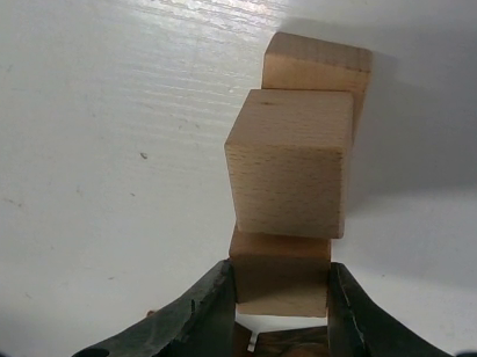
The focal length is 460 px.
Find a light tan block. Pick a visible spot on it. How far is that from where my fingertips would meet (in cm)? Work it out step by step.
Where the fingertips would meet: pixel (282, 273), depth ≈ 14.9 cm
Light tan block: pixel (287, 146), depth ≈ 10.9 cm
Forward = object depth - fingertip depth = 10.9 - 14.9 = -4.0 cm
Right of the fingertips ≈ 0.3 cm
Down from the fingertips ≈ -3.5 cm
Total distance = sqrt(forward^2 + right^2 + down^2) = sqrt((-4.0)^2 + 0.3^2 + (-3.5)^2) = 5.3 cm
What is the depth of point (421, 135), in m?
0.15
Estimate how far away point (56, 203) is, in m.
0.20
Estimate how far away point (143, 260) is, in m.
0.22
